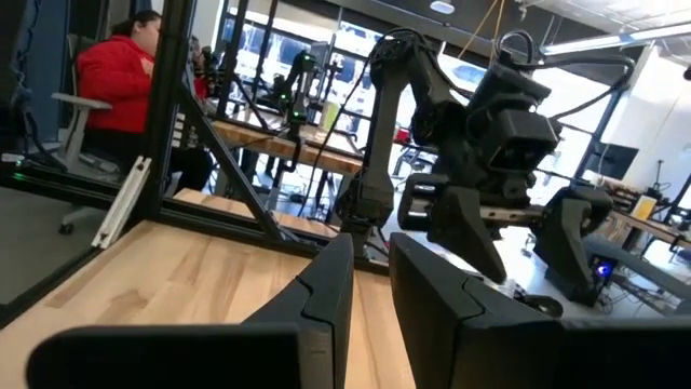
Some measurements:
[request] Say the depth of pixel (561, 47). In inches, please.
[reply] Approximately 160.7 inches.
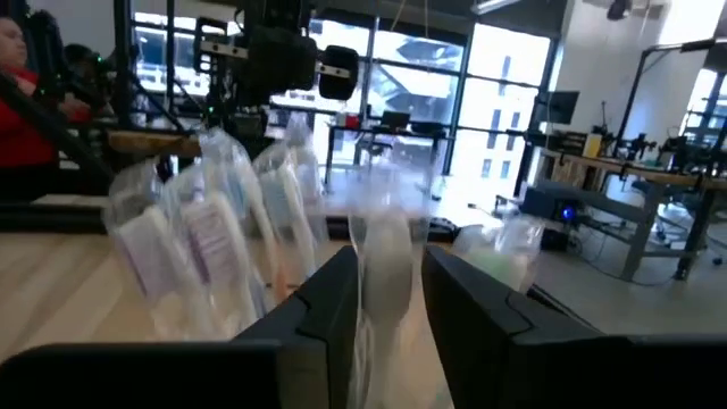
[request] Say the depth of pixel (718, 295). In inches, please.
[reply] Approximately 101.5 inches.
